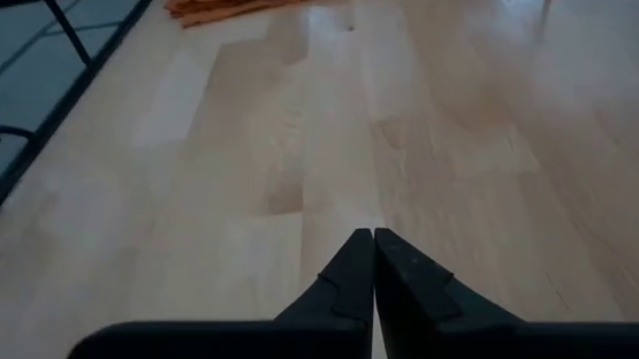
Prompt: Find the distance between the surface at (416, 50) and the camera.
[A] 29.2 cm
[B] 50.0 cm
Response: [A]

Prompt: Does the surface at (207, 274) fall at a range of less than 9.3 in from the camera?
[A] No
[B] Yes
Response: [B]

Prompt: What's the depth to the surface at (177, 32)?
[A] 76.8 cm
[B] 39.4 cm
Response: [B]

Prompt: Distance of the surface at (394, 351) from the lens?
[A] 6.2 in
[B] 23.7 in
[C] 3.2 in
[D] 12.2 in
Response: [C]

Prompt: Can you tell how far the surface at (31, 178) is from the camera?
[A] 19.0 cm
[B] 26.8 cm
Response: [B]

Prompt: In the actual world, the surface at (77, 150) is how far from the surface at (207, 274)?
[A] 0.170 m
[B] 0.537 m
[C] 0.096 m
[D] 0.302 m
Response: [A]

